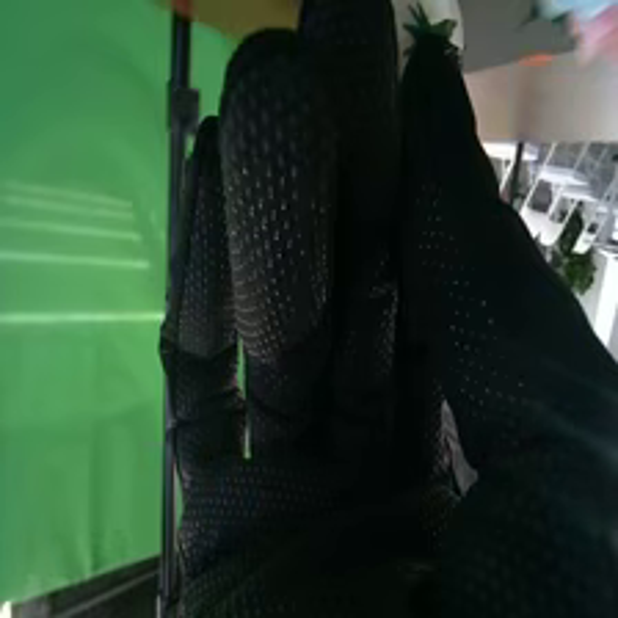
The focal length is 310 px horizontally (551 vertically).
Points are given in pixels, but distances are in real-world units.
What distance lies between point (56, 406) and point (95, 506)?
263mm

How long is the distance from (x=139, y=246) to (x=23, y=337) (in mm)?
369

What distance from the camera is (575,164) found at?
3.133 m

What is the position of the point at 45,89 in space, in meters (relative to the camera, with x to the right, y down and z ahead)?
(-0.791, -0.363, 0.917)

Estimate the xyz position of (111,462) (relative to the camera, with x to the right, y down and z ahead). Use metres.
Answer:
(-0.763, 0.332, 1.177)

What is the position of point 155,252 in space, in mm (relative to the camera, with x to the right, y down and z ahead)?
(-572, -113, 1136)

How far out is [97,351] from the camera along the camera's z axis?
109.6cm

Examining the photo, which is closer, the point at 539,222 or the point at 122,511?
the point at 122,511

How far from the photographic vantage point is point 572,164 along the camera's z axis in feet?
10.211

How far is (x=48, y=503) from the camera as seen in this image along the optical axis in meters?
1.089

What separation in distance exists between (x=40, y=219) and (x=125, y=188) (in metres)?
0.241

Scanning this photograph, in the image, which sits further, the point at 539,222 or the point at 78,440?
the point at 539,222

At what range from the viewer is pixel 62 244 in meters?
0.994

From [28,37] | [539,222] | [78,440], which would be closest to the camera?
[28,37]

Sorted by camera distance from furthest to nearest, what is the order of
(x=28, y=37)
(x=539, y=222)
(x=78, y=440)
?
(x=539, y=222) → (x=78, y=440) → (x=28, y=37)

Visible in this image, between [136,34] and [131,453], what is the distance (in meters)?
0.855

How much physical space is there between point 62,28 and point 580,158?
13.673ft

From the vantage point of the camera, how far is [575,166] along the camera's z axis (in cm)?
314.2

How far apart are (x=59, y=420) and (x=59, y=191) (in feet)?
1.454

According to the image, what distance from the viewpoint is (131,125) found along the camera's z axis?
1031 millimetres

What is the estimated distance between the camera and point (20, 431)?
39.97 inches

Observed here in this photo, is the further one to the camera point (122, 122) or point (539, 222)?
point (539, 222)

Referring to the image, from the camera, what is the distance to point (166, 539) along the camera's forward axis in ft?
1.414
